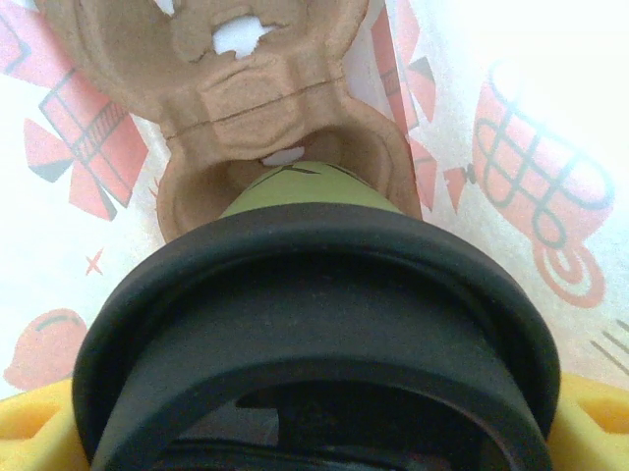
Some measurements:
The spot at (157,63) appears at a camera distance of 0.17 m.
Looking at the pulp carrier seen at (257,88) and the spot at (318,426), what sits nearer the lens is the spot at (318,426).
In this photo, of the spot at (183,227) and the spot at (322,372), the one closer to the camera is the spot at (322,372).
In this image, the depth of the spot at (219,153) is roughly 0.17 m.
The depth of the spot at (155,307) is 0.07 m.
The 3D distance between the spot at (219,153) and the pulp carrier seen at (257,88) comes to 0.03 m.
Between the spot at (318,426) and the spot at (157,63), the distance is 0.16 m.
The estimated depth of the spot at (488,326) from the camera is 0.07 m.
